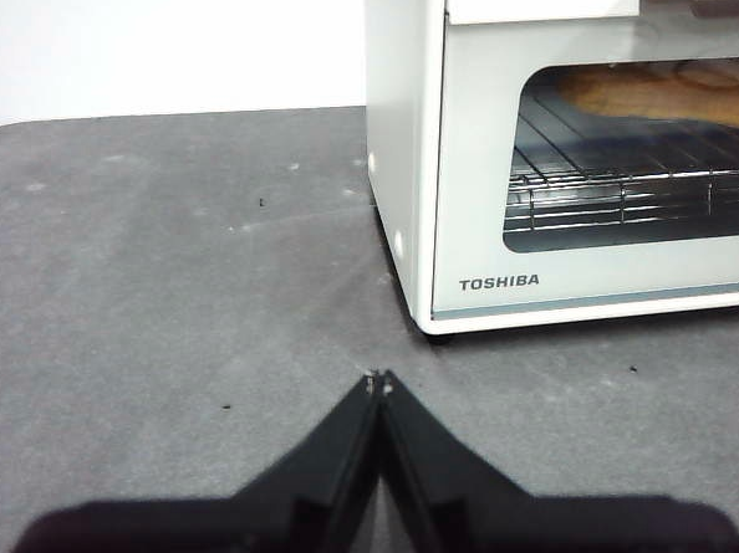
Input: which is nearer, the surface at (616, 485) or the surface at (239, 388)
Output: the surface at (616, 485)
Input: which is nearer, the surface at (352, 187) or the surface at (304, 476)
Output: the surface at (304, 476)
Input: which is nearer, the surface at (439, 27) or the surface at (62, 265)
Output: the surface at (439, 27)
Input: Please give distance of the surface at (62, 265) from the surface at (239, 388). Roughly is fine. Don't use digits.
Output: nineteen centimetres
Input: What distance separates the surface at (428, 113) from the camera? Roughly is fine. Don't use digits.
Output: twenty-two centimetres
